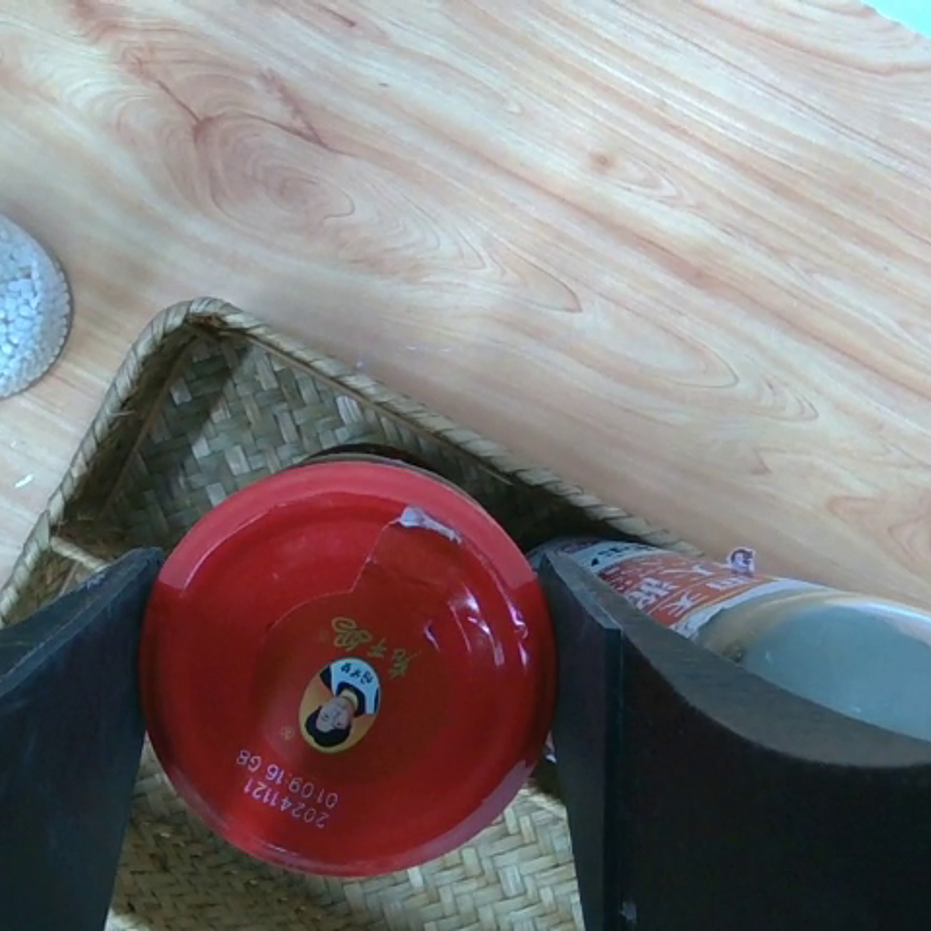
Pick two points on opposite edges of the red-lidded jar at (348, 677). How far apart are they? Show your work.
Real span ≈ 6.4 cm
Endpoints: (348, 460), (348, 875)
Span in the image = 875 − 460 = 415 px
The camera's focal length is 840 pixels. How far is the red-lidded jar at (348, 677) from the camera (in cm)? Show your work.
Distance from the camera = focal length × real span / span in the image = 840 × 6.4 / 415 = 13.0 cm
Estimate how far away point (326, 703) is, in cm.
12.7
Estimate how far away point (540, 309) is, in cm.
29.8
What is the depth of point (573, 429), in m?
0.298
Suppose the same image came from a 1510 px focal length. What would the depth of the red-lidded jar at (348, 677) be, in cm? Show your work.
Distance from the camera = focal length × real span / span in the image = 1510 × 6.4 / 415 = 23.3 cm
